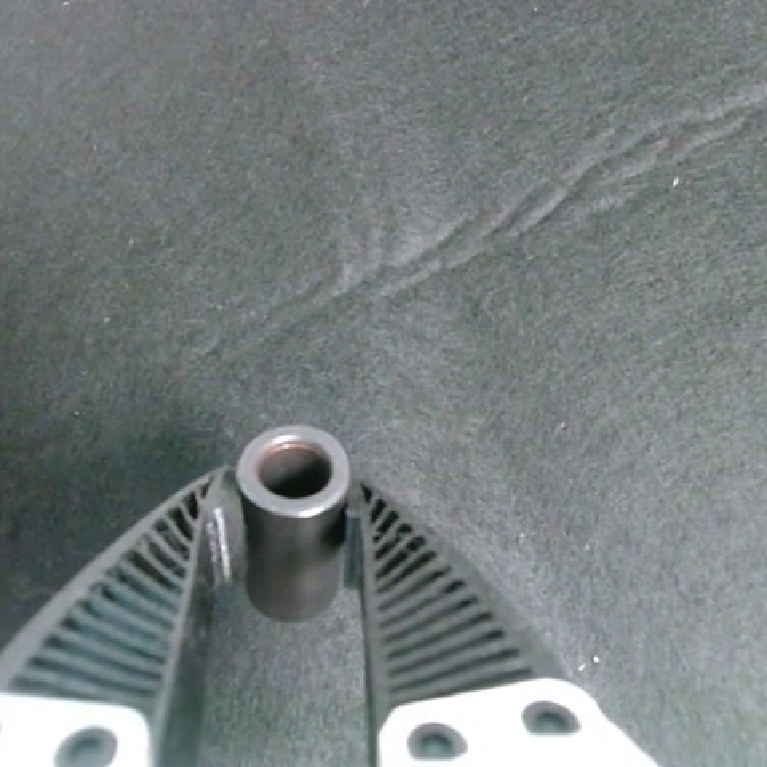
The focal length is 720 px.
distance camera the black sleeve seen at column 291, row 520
Close to 0.118 metres.
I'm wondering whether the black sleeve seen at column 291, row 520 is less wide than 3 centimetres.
yes
